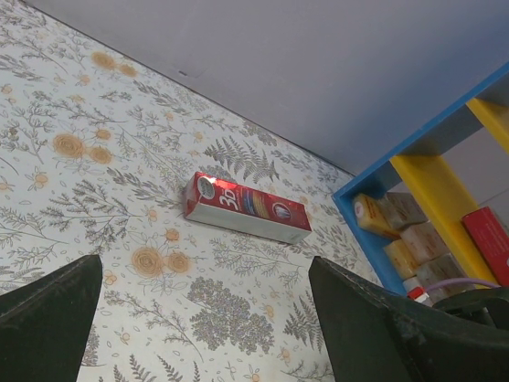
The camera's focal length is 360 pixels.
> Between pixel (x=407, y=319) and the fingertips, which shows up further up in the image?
The fingertips
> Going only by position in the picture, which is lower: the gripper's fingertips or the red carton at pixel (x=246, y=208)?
The gripper's fingertips
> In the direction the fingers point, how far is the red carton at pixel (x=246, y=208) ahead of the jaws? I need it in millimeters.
Around 258 millimeters
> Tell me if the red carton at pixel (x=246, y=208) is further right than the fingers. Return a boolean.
True
